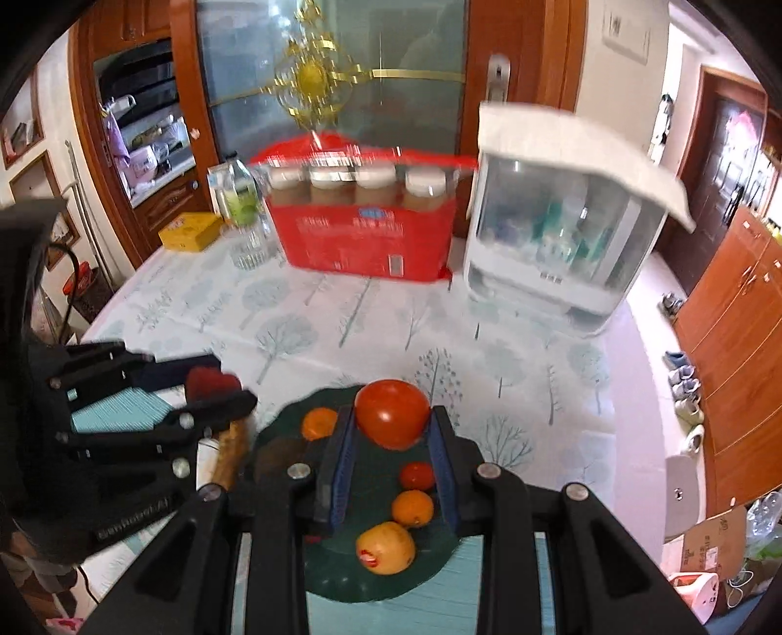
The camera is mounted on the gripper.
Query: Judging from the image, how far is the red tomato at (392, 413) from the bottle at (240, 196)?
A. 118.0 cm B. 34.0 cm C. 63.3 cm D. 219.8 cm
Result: C
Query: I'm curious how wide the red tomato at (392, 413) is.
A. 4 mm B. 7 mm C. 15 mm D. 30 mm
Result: D
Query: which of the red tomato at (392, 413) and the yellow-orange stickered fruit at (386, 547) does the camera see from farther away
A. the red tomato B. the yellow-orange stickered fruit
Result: B
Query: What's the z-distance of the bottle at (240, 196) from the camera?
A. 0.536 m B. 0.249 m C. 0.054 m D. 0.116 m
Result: A
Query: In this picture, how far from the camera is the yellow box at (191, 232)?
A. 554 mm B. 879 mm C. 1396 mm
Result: A
